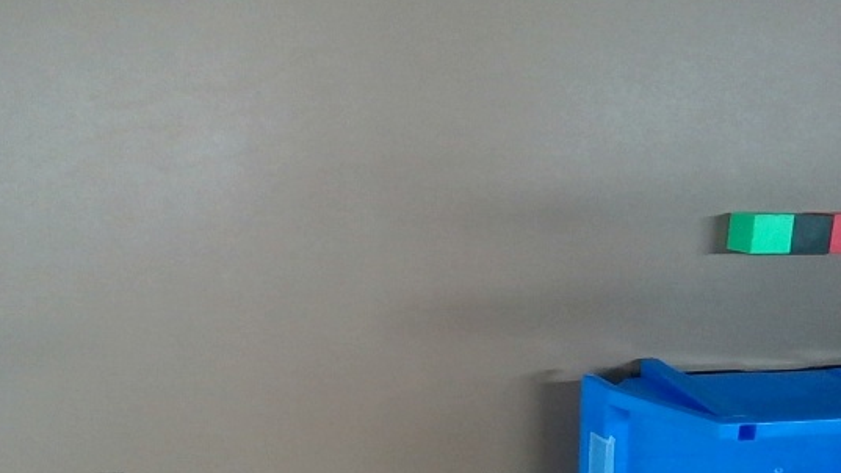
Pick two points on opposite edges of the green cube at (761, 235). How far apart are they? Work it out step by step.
Actual size ≈ 3.6 cm
Opposite edges: (761, 213), (761, 254)
Apparent size = 254 − 213 = 41 px
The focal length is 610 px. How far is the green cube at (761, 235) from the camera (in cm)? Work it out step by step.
Distance from the camera = focal length × actual size ÷ apparent size = 610 × 3.6 ÷ 41 = 53.6 cm
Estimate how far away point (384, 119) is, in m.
0.551
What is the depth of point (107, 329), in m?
0.589
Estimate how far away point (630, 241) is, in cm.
56.4
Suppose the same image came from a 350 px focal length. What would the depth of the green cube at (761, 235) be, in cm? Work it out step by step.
Distance from the camera = focal length × actual size ÷ apparent size = 350 × 3.6 ÷ 41 = 30.7 cm
